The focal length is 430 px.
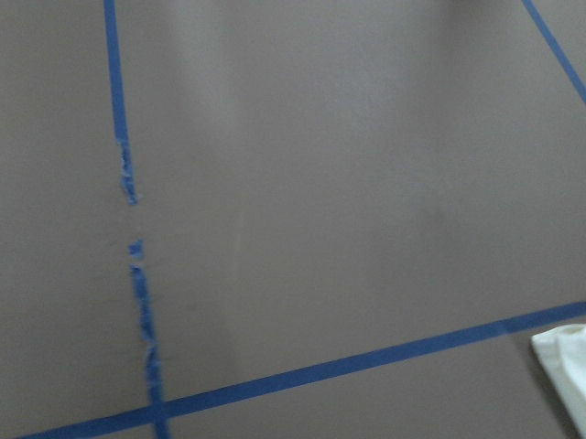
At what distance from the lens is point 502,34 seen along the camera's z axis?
399 mm

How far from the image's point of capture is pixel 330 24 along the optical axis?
395mm

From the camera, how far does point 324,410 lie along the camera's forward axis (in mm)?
265

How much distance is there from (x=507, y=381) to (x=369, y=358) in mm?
91

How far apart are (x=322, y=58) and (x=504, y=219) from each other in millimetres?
205

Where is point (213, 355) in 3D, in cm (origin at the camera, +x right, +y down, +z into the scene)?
(-5.1, 8.6, 27.5)

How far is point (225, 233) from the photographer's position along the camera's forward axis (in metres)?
0.308

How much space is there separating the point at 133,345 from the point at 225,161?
14.8cm

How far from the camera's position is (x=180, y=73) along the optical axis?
1.196ft

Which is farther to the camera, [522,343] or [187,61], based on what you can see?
[187,61]

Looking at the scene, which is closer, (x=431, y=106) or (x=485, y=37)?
(x=431, y=106)

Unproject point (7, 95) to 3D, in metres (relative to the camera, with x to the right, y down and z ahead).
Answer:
(-0.236, -0.105, 0.350)

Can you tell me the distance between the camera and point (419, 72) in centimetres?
37.6

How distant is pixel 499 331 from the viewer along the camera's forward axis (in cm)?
28.8

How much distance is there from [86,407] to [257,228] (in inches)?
6.18

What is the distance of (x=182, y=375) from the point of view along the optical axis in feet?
0.883

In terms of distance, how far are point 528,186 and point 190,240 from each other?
10.38 inches

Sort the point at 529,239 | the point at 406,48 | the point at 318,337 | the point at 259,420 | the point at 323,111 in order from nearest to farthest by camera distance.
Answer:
the point at 259,420, the point at 318,337, the point at 529,239, the point at 323,111, the point at 406,48

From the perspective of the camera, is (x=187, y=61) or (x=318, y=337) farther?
(x=187, y=61)

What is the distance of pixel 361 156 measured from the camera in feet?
1.113

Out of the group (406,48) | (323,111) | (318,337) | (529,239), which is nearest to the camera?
(318,337)

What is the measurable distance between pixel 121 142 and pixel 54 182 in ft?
0.189

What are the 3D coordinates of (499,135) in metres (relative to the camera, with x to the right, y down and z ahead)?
(0.171, -0.072, 0.353)
